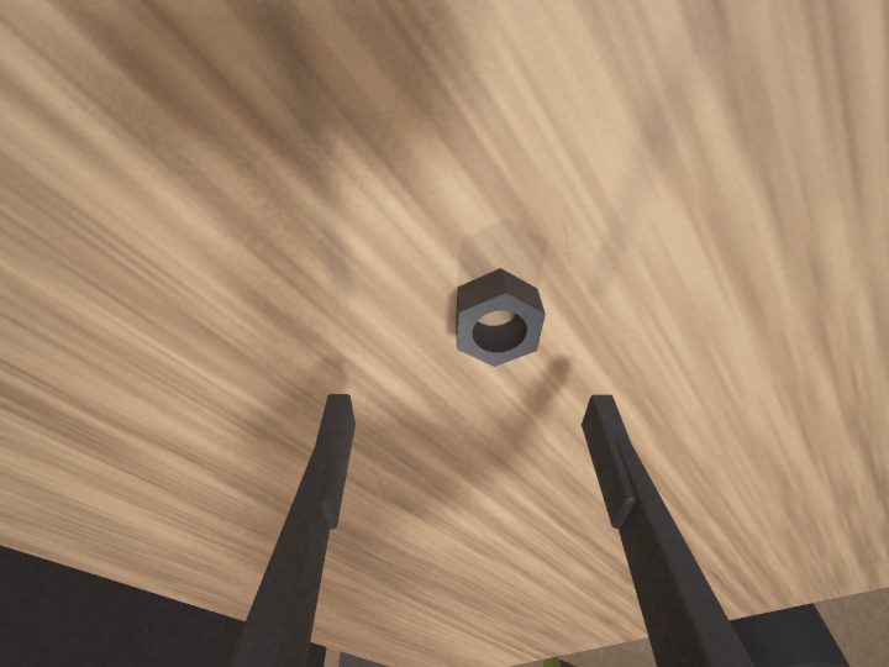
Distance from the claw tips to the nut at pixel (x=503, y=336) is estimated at 1.0 in.
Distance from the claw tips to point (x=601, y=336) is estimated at 2.2 in.
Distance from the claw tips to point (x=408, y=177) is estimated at 2.8 in.
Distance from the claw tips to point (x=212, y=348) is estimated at 3.7 in.
